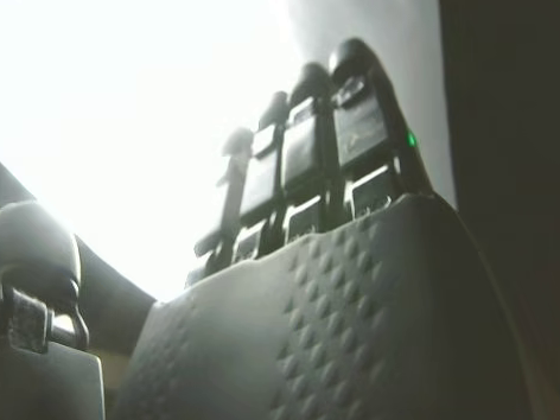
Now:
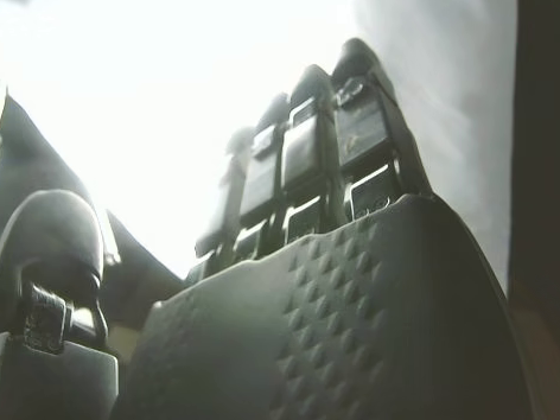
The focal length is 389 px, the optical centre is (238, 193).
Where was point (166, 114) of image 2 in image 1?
[115, 121]
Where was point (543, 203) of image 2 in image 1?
[483, 187]
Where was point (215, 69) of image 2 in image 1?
[160, 72]
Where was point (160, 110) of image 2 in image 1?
[109, 118]
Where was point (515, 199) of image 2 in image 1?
[456, 185]
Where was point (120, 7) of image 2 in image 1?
[59, 12]
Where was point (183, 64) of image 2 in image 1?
[127, 68]
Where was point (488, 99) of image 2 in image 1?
[418, 85]
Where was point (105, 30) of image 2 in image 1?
[45, 36]
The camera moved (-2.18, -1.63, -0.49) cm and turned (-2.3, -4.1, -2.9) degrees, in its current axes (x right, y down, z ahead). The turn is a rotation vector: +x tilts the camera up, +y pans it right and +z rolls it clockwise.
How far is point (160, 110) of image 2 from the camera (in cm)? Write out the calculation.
Same point in image 1: (109, 118)
Lens distortion: small
Without the rotation = (109, 118) rotated by (2.3, 4.1, 2.9) degrees = (143, 98)
Parallax in x = 143 − 160 = -17 px
Pixels from centre = 143 − 238 = -95 px
Depth = (focal length × move right − pixels from centre × move ahead) ÷ parallax = (389 × (-2.18) − (-95) × (-0.49)) ÷ (-17) = (-848.02 − 46.55) ÷ (-17) = -894.57 ÷ (-17) = 52.6 cm
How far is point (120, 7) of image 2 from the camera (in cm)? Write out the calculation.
Same point in image 1: (59, 12)
Lens distortion: small
Without the rotation = (59, 12) rotated by (2.3, 4.1, 2.9) degrees = (98, -10)
Parallax in x = 98 − 120 = -22 px
Pixels from centre = 98 − 238 = -140 px
Depth = (focal length × move right − pixels from centre × move ahead) ÷ parallax = (389 × (-2.18) − (-140) × (-0.49)) ÷ (-22) = (-848.02 − 68.6) ÷ (-22) = -916.62 ÷ (-22) = 41.7 cm
